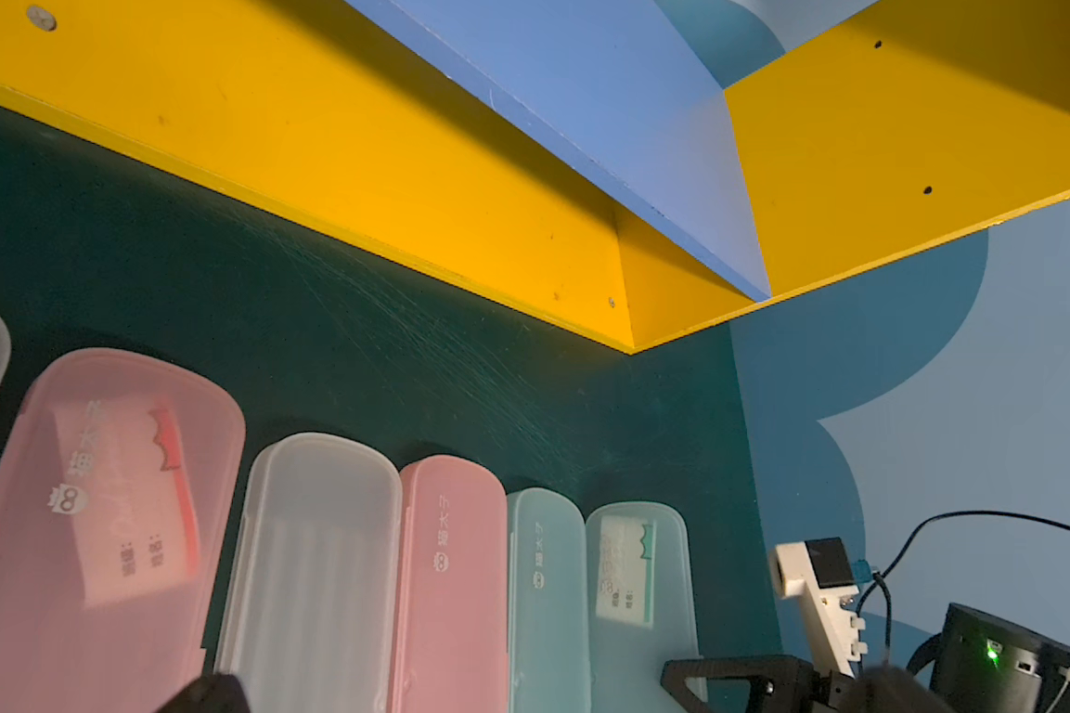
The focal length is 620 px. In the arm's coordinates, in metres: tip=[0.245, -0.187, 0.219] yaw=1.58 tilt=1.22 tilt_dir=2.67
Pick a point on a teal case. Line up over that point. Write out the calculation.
Teal case: pixel (547, 536)
Going straight down, the gripper lands at: (77, 696)
Offset right in the picture ≈ 0.236 m
Offset up in the picture ≈ 0.085 m
Picture right, in the arm's axes = (cos(yaw), sin(yaw)) = (cos(1.58), sin(1.58)) = (-0.009, 1.000)
Picture up, in the arm's axes = (-sin(yaw), cos(yaw)) = (-1.000, -0.009)
Move = offset right × picture right + offset up × picture up = 0.236 × (-0.009, 1.000) + 0.085 × (-1.000, -0.009) = (-0.087, 0.235) m
Goal = tip + move = (0.245, -0.187) + (-0.087, 0.235) = (0.158, 0.048) m
Length of the move = √((-0.087)² + 0.235²) = 0.251 m
Lined up already (within 0.02 m)? 0.251 ≥ 0.02, so no
